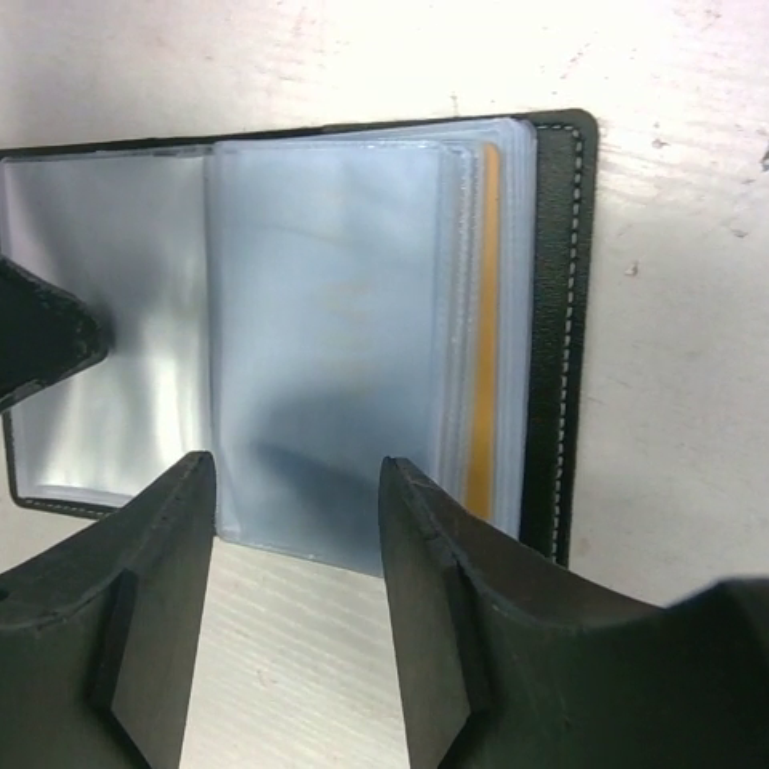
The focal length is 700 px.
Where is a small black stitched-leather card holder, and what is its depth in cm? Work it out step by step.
Location: (330, 273)
Edges: (288, 132), (315, 559)
Size in the image = √((315 - 288)² + (559 - 132)²) = 428 px
Actual size ≈ 10.1 cm
Depth = focal length · actual size / size in the image = 700 · 10.1 / 428 = 16.5 cm
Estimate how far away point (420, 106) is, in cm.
15.2
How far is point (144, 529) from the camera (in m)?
0.097
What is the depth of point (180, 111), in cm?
17.2
